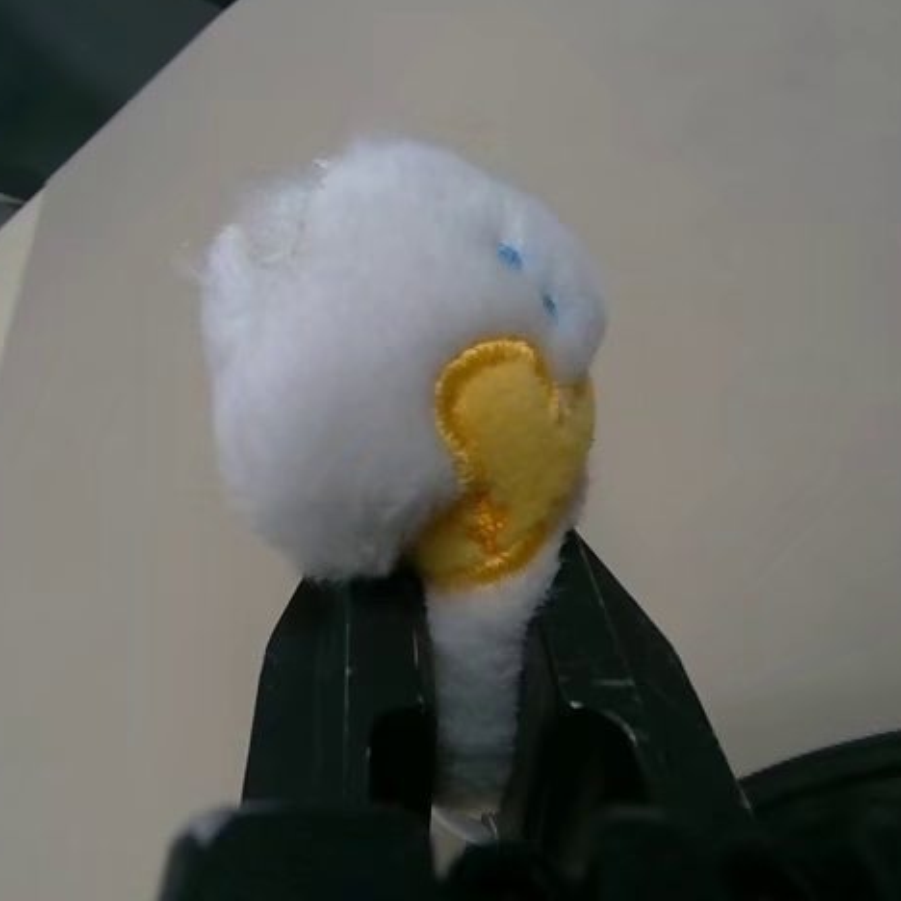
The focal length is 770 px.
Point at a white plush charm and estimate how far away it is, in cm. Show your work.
Location: (405, 312)
Opposite edges: (220, 453), (580, 491)
Apparent size = √((580 - 220)² + (491 - 453)²) = 362 px
Real size ≈ 3.2 cm
Depth = focal length · real size / apparent size = 770 · 3.2 / 362 = 6.8 cm
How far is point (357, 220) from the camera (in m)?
0.068
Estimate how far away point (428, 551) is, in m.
0.067
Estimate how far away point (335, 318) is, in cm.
6.3
